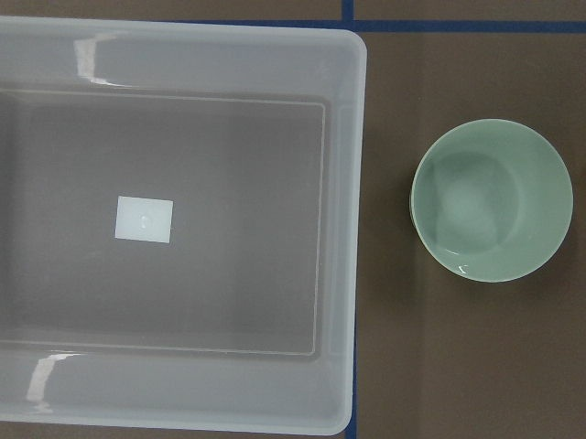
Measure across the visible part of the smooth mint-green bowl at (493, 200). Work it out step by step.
Actual size: about 12.2 cm
Edges: (472, 278), (511, 122)
Size in pixels = sqrt((511 - 472)^2 + (278 - 122)^2) = 161 px
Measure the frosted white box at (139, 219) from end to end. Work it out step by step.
Actual size: about 4.5 cm
Edges: (116, 217), (171, 222)
Size in pixels = sqrt((171 - 116)^2 + (222 - 217)^2) = 55 px
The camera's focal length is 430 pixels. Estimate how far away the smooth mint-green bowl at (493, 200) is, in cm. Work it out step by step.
Distance from the camera = focal length * actual size / size in pixels = 430 * 12.2 / 161 = 32.6 cm
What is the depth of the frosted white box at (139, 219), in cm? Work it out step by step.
Distance from the camera = focal length * actual size / size in pixels = 430 * 4.5 / 55 = 35.2 cm
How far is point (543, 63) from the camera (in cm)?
35.6
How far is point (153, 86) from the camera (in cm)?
34.8
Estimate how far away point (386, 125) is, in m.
0.35
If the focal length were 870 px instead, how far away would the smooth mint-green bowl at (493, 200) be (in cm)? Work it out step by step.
Distance from the camera = focal length * actual size / size in pixels = 870 * 12.2 / 161 = 65.9 cm
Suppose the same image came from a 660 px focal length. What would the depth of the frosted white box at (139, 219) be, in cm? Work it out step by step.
Distance from the camera = focal length * actual size / size in pixels = 660 * 4.5 / 55 = 54.0 cm
